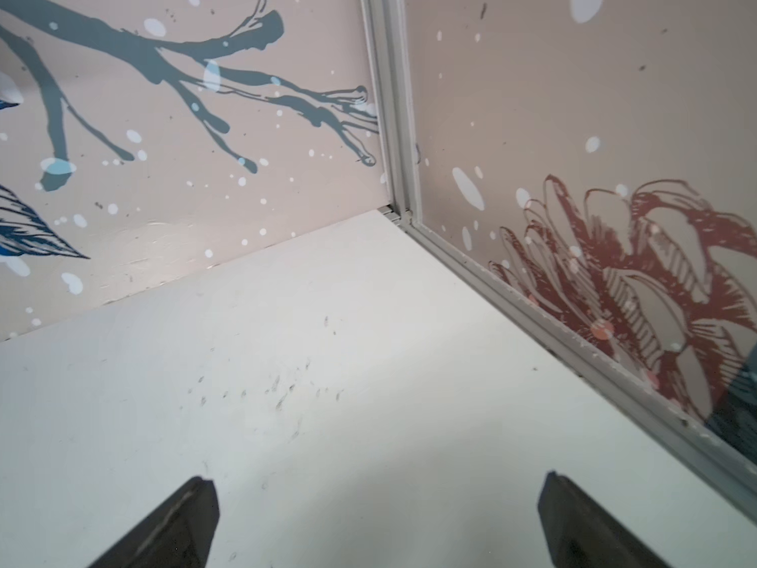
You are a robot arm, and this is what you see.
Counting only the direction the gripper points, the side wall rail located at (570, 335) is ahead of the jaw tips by 8.5 in.
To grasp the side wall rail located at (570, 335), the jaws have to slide right.
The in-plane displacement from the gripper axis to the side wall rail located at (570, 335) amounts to 7.3 in to the right and 3.4 in down.
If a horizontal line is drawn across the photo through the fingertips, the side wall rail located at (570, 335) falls above it.
